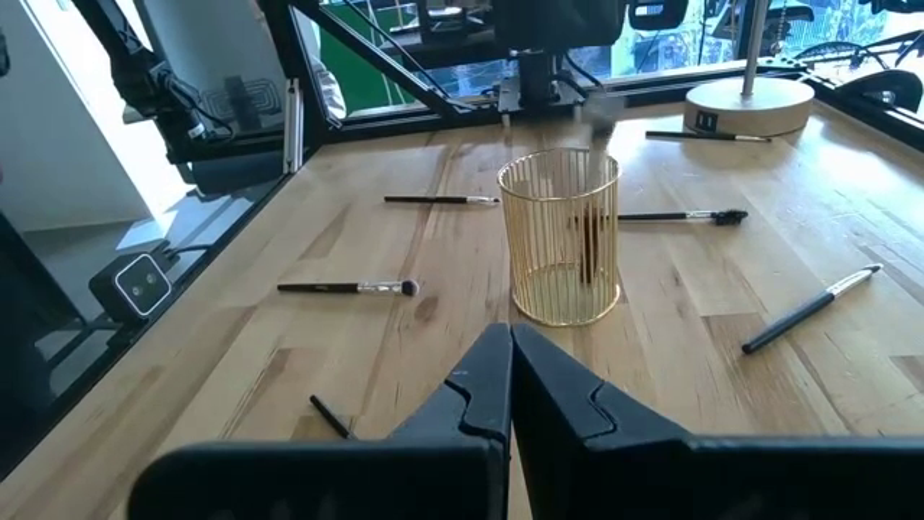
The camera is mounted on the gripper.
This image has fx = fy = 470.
The distance between the camera and the makeup brush at [406, 288] comes out to 393 millimetres.
The left/right gap between the gripper fingers and the makeup brush at [406, 288] measures 65 millimetres left.
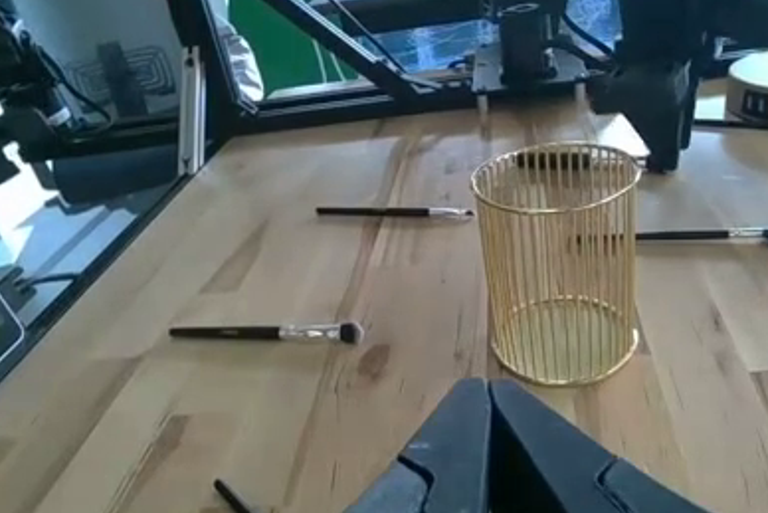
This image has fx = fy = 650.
The distance between the camera and the makeup brush at [305, 331] comes out to 403 millimetres.
The left/right gap between the gripper fingers and the makeup brush at [305, 331] measures 91 millimetres left.
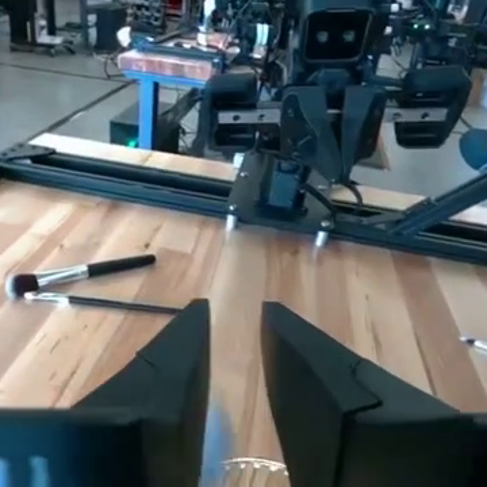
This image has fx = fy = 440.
The distance between the camera and the silver ferrule at [75, 272] comes out to 411 millimetres.
The left/right gap between the gripper fingers and the makeup brush at [20, 283] measures 171 millimetres left.
